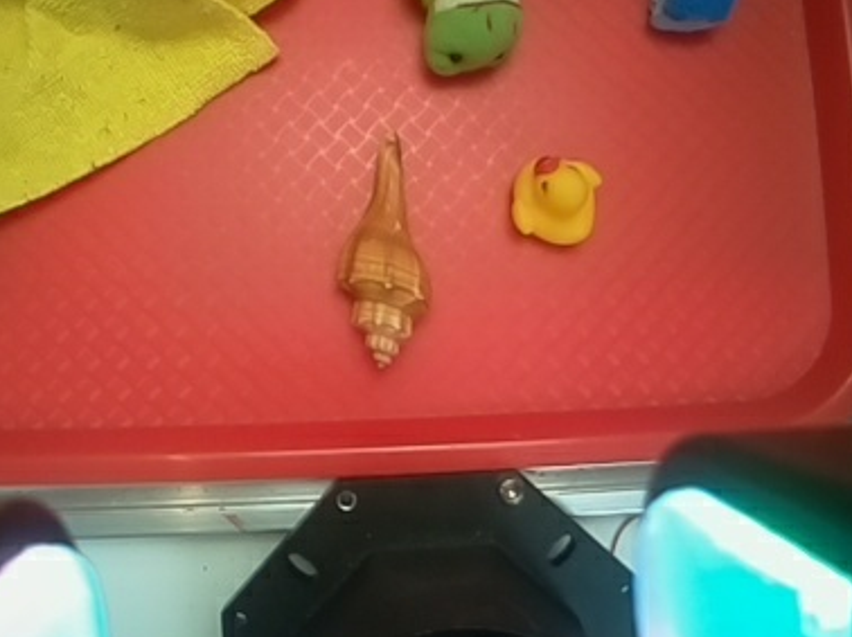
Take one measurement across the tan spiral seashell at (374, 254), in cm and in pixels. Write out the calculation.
True span ~ 2.6 cm
Endpoints: (343, 261), (414, 247)
Span in pixels = sqrt((414 - 343)**2 + (261 - 247)**2) = 72 px
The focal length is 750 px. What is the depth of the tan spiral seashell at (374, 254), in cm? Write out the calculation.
Depth = focal length * true span / span in pixels = 750 * 2.6 / 72 = 27.1 cm
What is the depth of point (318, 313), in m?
0.284
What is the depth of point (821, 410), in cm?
27.6
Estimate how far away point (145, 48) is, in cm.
27.8
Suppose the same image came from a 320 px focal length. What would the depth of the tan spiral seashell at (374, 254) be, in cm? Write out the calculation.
Depth = focal length * true span / span in pixels = 320 * 2.6 / 72 = 11.6 cm
